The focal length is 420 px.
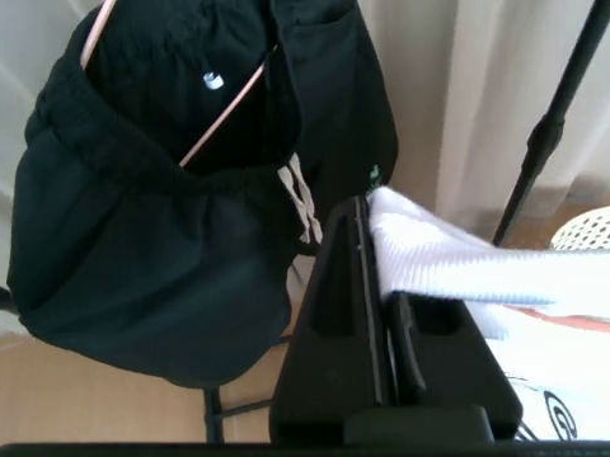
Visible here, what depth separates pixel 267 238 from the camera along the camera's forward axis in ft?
1.360

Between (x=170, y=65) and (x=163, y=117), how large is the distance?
0.131 feet

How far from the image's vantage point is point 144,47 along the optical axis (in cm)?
29.6

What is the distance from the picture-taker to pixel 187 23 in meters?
0.320

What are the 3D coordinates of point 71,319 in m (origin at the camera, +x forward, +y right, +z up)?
(0.295, -0.160, -0.063)

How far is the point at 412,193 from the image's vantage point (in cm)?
99.9

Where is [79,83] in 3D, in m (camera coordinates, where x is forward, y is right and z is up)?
(0.236, -0.123, 0.080)

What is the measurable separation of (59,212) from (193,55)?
16.4cm

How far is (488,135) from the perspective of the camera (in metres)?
0.828

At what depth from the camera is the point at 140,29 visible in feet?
0.944

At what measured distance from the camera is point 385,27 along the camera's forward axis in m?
0.631

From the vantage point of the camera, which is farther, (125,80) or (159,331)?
(159,331)

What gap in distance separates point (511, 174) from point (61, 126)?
0.935m

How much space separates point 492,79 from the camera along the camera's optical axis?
706 millimetres

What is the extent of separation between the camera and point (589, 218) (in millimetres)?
973

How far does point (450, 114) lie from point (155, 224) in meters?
0.657

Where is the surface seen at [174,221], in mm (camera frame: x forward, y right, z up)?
(318, -97, 5)

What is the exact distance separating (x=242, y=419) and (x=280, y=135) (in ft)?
3.354

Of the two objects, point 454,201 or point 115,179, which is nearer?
point 115,179

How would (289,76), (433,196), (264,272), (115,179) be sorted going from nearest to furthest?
(115,179) < (289,76) < (264,272) < (433,196)

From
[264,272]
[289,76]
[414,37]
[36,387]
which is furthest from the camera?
[36,387]

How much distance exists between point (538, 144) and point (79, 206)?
500mm

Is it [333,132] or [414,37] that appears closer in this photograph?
[333,132]
